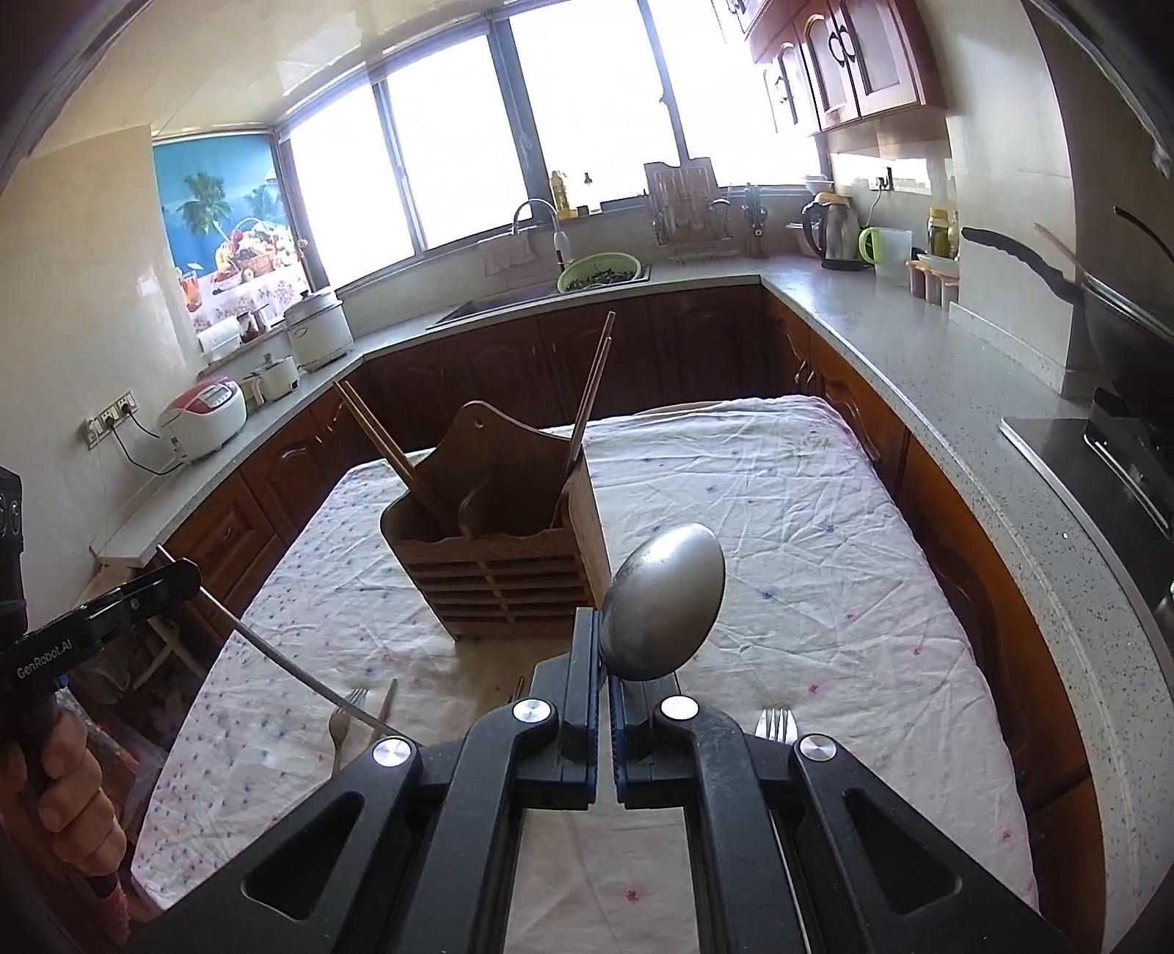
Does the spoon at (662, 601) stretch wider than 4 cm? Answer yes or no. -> No.
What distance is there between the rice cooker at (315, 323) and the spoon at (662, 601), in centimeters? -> 195.4 cm.
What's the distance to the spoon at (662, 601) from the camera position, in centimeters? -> 8.7 cm.
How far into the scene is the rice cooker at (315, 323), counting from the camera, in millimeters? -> 1473 mm.
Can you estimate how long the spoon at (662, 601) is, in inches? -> 1.4 in.
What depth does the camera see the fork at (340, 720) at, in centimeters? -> 31.0 cm.
